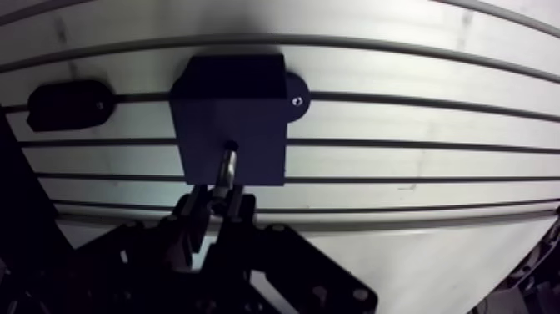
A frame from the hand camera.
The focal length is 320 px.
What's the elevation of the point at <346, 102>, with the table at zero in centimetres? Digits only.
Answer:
0.0
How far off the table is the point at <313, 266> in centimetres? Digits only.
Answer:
18.3
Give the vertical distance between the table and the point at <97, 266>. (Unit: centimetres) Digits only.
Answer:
18.7
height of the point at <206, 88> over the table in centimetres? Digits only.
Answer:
5.6
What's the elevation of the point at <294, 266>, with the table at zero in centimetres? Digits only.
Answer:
18.1
